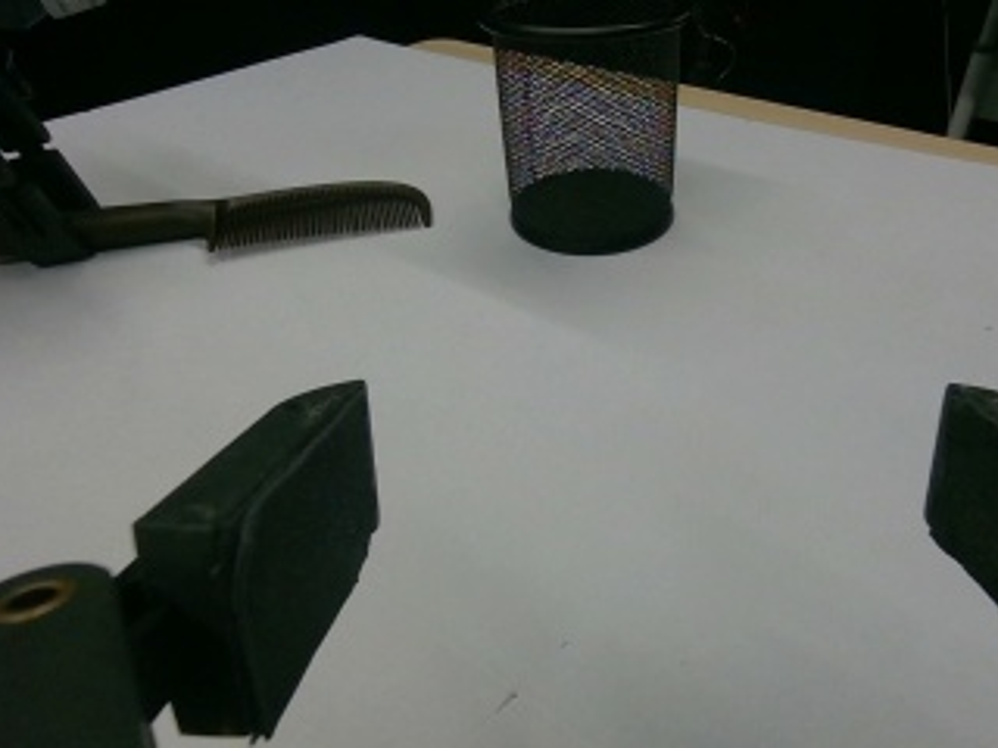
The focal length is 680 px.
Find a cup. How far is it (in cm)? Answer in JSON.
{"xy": [584, 54], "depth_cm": 26.0}
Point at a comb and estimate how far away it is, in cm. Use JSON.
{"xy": [319, 210], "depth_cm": 34.3}
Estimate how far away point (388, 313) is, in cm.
28.7
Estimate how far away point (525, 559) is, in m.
0.19
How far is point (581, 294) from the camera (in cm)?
29.4
